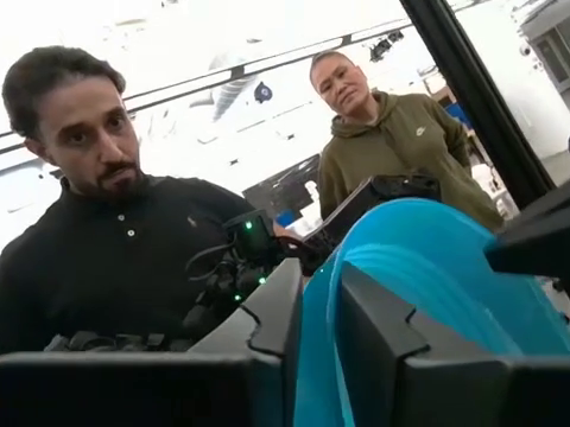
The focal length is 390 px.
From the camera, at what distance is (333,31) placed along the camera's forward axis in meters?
3.187

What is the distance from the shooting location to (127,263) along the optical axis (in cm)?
67.5

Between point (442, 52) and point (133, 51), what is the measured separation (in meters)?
2.547

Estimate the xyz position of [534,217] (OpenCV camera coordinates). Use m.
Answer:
(0.087, 0.001, 0.133)

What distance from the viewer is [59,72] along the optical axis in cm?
64.1

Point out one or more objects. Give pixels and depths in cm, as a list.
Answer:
- green hoodie (391, 129): 129.5 cm

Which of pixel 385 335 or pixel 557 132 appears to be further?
pixel 557 132

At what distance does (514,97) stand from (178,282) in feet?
15.840

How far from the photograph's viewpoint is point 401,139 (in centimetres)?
126.9

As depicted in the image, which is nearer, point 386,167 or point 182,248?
point 182,248

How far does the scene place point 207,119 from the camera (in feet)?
13.872

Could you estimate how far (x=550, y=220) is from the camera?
129 millimetres

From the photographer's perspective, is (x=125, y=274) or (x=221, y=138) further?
(x=221, y=138)

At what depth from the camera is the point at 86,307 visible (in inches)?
25.04

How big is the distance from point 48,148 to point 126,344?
36.7 centimetres

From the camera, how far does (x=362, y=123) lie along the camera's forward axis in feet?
4.297

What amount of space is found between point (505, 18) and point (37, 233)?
5.139m

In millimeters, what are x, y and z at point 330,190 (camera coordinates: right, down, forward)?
(172, -87, 1453)
